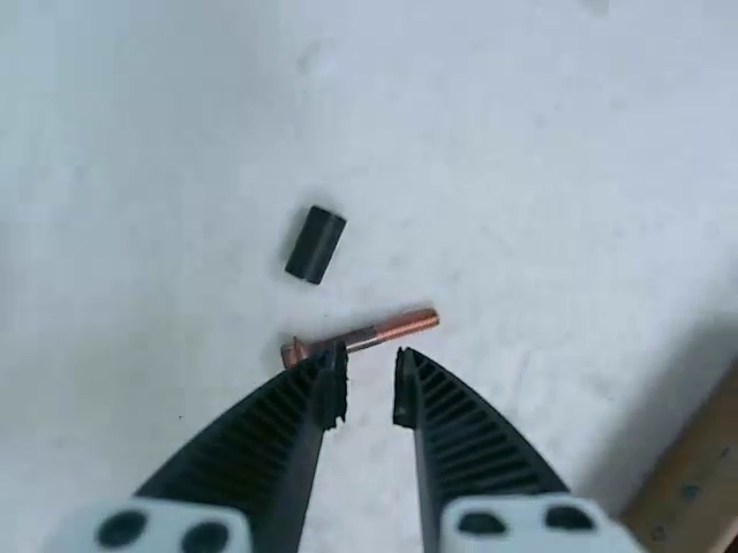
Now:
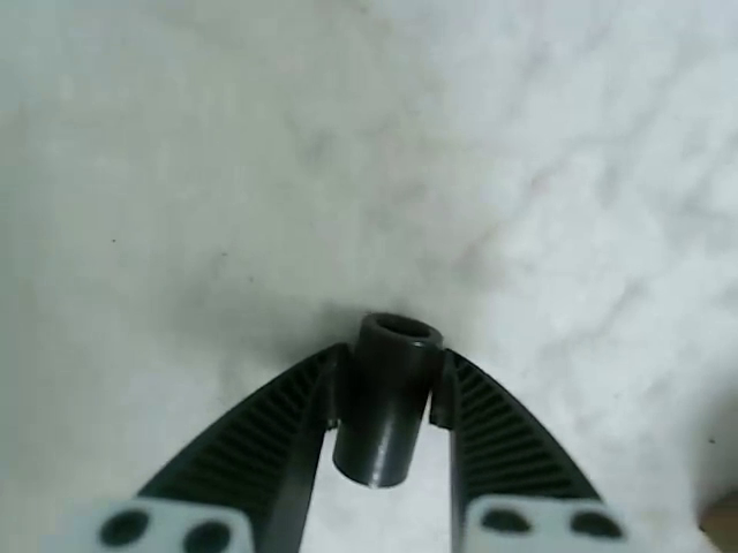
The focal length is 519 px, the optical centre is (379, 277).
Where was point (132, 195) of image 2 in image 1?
hidden
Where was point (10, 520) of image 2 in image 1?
out of view
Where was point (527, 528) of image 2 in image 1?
on the gripper
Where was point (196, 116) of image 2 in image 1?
hidden
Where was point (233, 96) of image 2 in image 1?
hidden
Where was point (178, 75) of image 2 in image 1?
hidden
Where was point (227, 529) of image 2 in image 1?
on the gripper
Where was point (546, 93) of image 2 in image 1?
hidden
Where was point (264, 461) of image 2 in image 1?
on the gripper
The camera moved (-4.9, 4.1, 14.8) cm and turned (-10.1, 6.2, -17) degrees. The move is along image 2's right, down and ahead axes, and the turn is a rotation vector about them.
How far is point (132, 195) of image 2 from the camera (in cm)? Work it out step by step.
Match in image 1: hidden, so can't triangulate
Depth by eye ≈ 10.6 cm
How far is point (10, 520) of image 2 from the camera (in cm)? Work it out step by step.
Match in image 1: out of view, so can't triangulate
Depth by eye ≈ 12.1 cm
